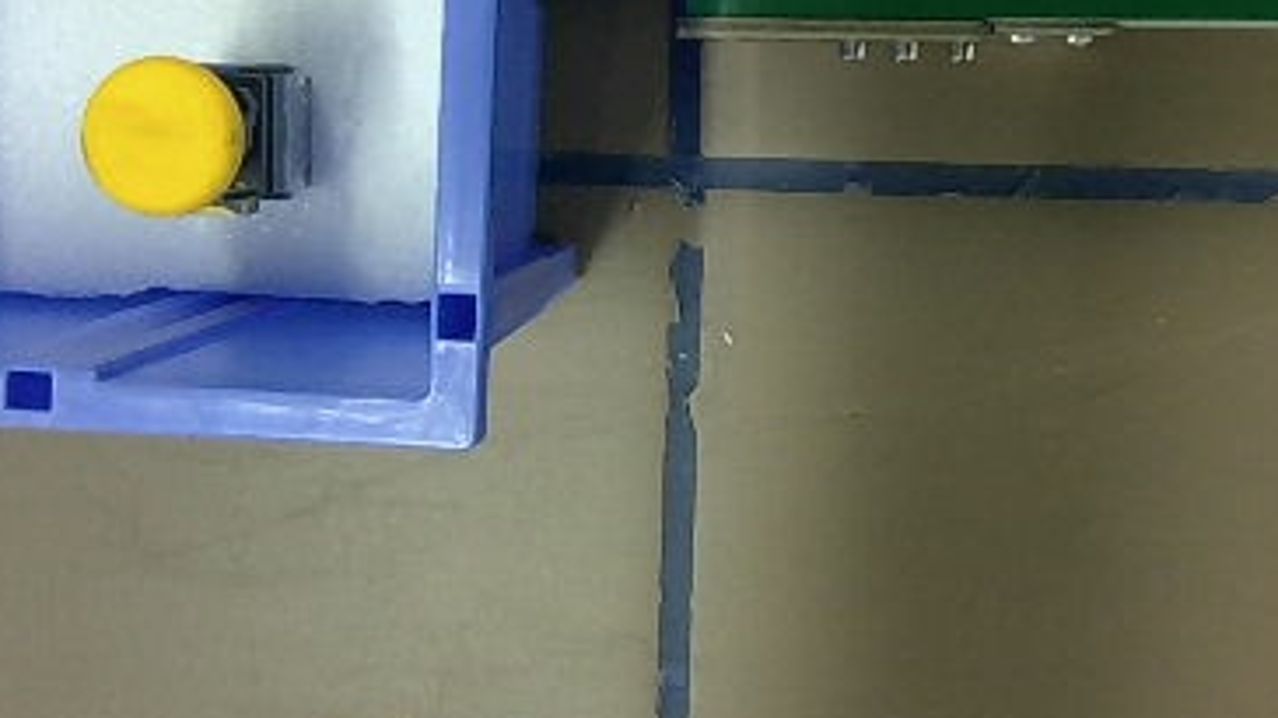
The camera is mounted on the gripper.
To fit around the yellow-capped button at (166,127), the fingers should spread 3.8 centimeters.
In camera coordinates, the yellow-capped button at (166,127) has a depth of 38.4 centimeters.
